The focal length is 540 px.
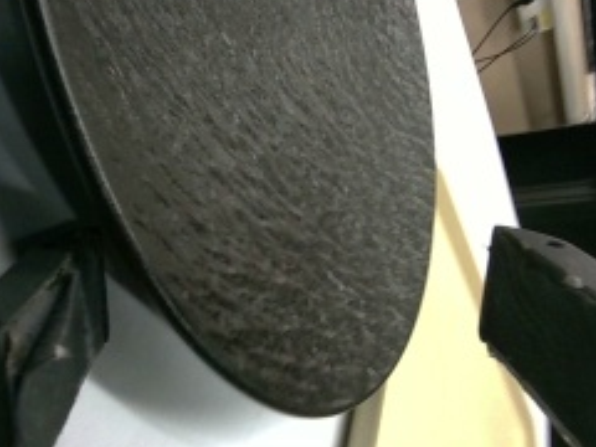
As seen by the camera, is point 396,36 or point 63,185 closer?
point 63,185

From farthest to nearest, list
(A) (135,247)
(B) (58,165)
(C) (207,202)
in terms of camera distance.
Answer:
(C) (207,202) → (B) (58,165) → (A) (135,247)

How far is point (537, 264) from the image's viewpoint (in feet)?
0.28

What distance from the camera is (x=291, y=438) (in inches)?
6.78

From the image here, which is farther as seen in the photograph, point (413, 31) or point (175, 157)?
point (413, 31)

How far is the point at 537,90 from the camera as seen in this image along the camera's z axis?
1365mm

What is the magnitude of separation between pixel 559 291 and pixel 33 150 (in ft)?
0.29

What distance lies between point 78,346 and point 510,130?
150.7cm

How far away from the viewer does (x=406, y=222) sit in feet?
0.72

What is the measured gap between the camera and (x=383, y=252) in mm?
200

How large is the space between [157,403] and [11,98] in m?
0.07

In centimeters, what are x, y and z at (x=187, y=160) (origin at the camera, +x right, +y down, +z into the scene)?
(-2.4, -1.4, 11.6)

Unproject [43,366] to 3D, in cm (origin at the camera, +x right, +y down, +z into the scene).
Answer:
(-3.1, 1.7, 6.3)

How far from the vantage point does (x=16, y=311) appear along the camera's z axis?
0.06 metres

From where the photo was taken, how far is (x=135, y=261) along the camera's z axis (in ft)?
0.26

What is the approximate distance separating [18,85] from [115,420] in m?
0.07

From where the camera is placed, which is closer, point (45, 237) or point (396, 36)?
point (45, 237)

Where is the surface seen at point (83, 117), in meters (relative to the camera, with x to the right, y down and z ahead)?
(-0.032, -0.016, 0.078)

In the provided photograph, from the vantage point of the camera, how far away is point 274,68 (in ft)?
0.52

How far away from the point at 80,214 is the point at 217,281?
3.3 cm

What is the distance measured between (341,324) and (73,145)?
10.8 centimetres

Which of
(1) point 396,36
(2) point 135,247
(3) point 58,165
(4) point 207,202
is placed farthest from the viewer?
(1) point 396,36

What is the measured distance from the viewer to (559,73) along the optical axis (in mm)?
1325
